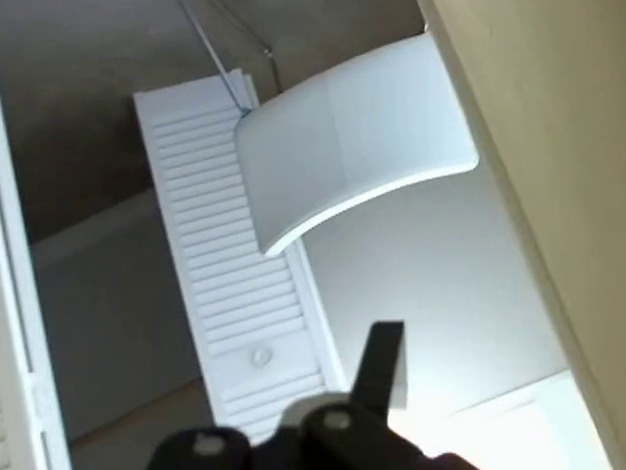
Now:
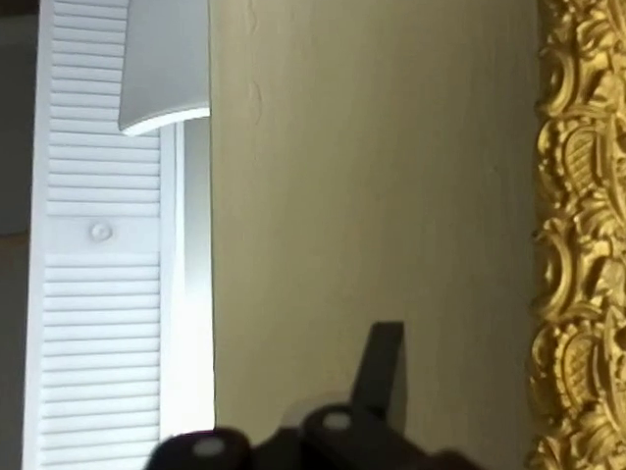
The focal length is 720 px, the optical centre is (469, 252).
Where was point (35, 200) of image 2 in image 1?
[199, 346]
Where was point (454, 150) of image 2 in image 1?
out of view
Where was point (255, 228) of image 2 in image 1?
[556, 192]
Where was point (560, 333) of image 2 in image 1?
out of view
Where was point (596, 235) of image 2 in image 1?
out of view
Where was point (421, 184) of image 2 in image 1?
out of view
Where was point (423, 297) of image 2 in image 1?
out of view
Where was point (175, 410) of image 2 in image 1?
out of view
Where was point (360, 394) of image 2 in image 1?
on the gripper
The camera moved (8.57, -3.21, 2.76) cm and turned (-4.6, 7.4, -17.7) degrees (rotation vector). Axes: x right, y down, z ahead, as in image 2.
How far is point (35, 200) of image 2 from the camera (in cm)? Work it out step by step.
Match in image 1: (199, 346)
Lens distortion: small
Without the rotation = (199, 346) rotated by (4.6, -7.4, 17.7) degrees = (81, 186)
Disparity in x = 81 - 35 = 46 px
Pixels from centre = 81 - 469 = -388 px
Depth = (focal length * move right - pixels from centre * move ahead) / disparity = (720 * 8.57 - (-388) * 2.76) / 46 = (6170.4 - (-1070.88)) / 46 = 7241.28 / 46 = 157.4 cm
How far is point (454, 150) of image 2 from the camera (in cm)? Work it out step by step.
Match in image 1: out of view, so can't triangulate
Depth: about 26.1 cm
